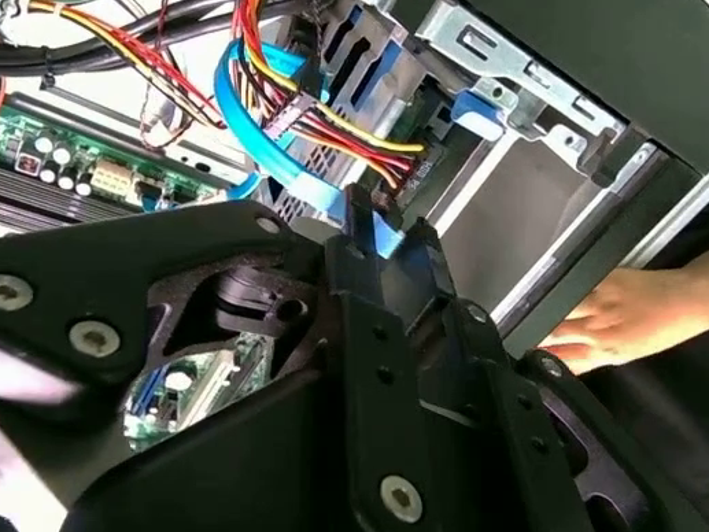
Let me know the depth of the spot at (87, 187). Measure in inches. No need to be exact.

About 11 in.

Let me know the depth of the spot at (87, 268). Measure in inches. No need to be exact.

About 3 in.

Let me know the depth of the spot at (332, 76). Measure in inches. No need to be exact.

About 9 in.

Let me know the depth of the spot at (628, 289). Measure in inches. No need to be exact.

About 18 in.

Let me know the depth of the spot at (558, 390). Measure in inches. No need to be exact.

About 4 in.

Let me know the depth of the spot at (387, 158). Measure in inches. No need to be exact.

About 7 in.

